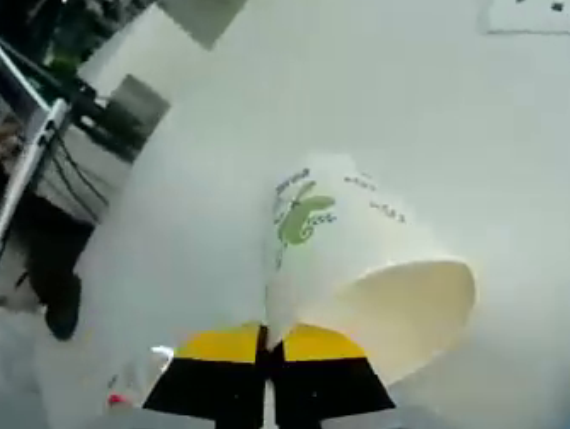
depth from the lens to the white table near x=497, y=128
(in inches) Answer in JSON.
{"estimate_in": 7.1}
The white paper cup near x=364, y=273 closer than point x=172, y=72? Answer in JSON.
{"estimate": true}
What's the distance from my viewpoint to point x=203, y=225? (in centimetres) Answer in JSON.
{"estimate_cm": 32.4}
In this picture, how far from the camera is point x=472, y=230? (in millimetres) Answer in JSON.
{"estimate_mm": 170}
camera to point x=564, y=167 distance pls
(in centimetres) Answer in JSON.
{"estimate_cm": 14.4}
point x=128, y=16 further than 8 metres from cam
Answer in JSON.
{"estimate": false}
